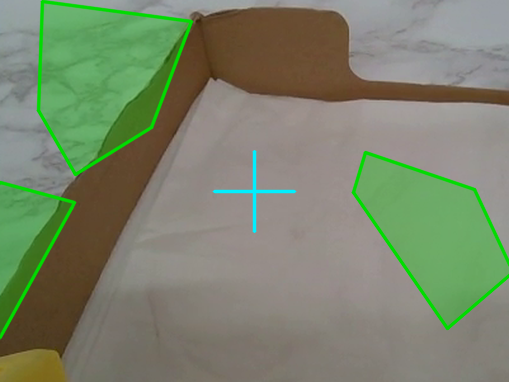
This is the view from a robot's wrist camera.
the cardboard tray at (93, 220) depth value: 16 centimetres.
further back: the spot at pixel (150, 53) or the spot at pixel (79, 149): The spot at pixel (150, 53).
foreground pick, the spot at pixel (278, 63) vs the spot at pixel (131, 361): The spot at pixel (131, 361).
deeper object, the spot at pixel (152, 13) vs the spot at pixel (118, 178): The spot at pixel (152, 13).
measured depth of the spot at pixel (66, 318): 15 centimetres.
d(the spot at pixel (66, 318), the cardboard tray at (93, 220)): 3 centimetres.
